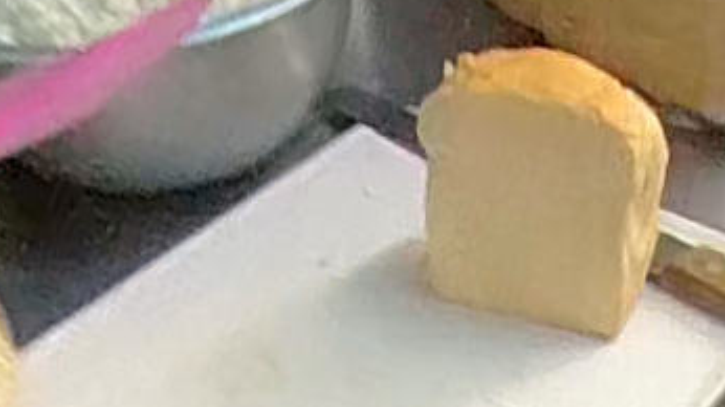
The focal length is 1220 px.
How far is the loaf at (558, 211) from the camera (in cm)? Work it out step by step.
Endpoints: (542, 47), (542, 325)
Physical size ≈ 12.3 cm
Size in the image = 325 - 47 = 278 px
Depth = focal length * physical size / size in the image = 1220 * 12.3 / 278 = 54.0 cm
